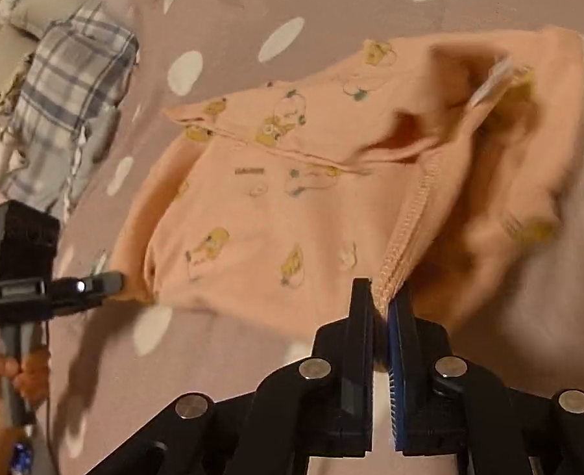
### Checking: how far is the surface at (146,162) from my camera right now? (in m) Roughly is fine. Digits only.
0.52

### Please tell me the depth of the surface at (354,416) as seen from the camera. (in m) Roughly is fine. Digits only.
0.07

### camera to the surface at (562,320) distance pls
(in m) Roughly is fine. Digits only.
0.12

